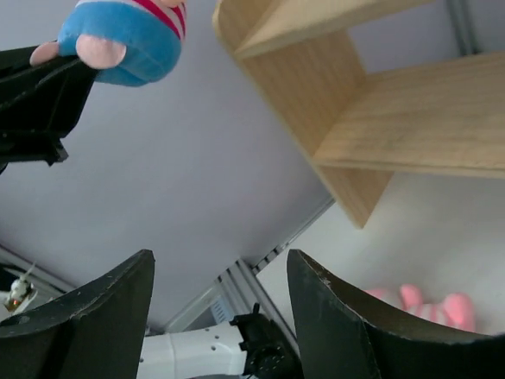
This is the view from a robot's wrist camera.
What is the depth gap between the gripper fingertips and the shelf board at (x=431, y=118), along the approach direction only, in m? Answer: 0.299 m.
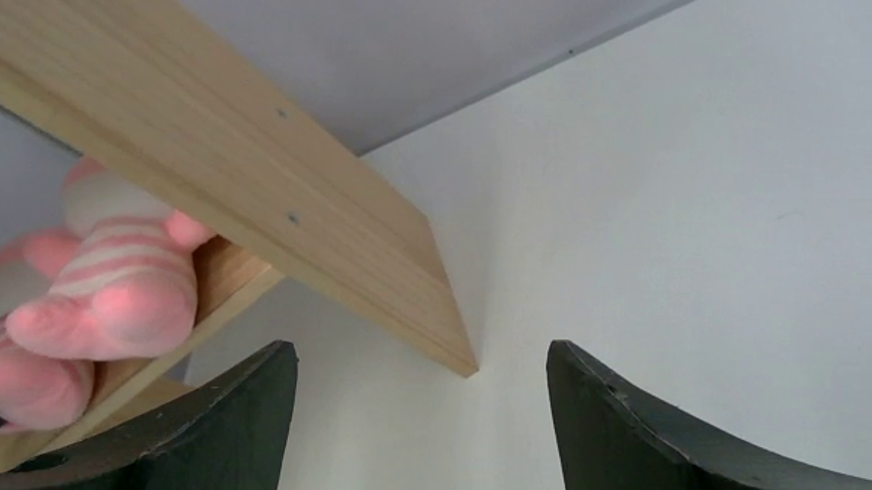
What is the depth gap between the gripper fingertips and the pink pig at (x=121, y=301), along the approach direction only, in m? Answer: 0.114 m.
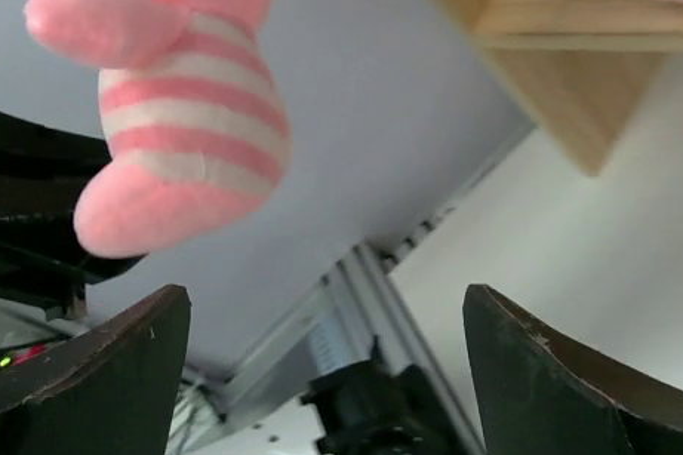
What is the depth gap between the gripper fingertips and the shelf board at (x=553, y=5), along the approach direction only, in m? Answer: 0.276 m.
